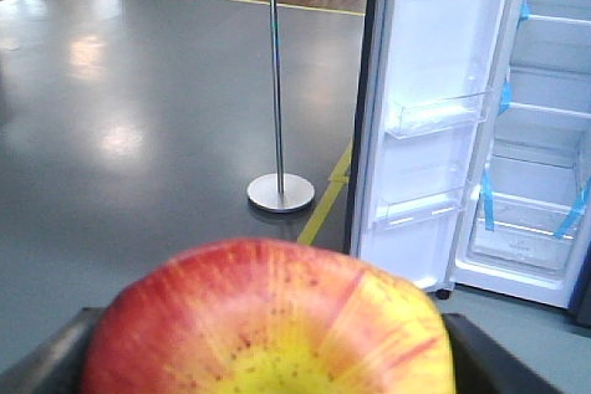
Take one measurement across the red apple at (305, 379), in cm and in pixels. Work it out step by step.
Actual span ≈ 5.8 cm
Edge pixels: (83, 379), (453, 379)
Span in the image = 453 − 83 = 370 px
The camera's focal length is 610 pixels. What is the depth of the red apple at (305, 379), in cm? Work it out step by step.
Distance = focal length × actual span ÷ span in the image = 610 × 5.8 ÷ 370 = 9.6 cm
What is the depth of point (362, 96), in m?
1.454
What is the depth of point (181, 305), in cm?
9.8
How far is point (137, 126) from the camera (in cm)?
303.8
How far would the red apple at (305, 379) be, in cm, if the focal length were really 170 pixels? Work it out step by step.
Distance = focal length × actual span ÷ span in the image = 170 × 5.8 ÷ 370 = 2.7 cm
